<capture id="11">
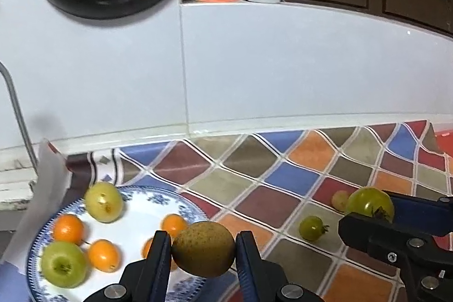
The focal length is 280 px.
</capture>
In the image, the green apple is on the left.
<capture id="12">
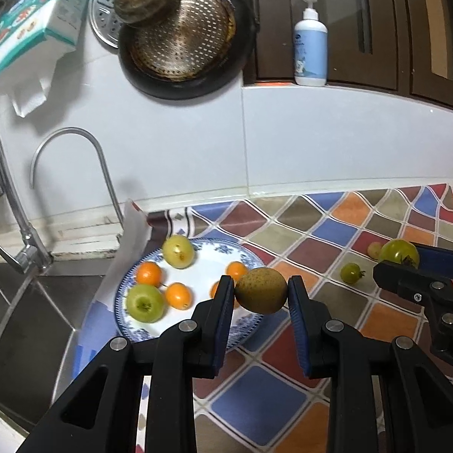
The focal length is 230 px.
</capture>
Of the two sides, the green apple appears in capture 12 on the left.
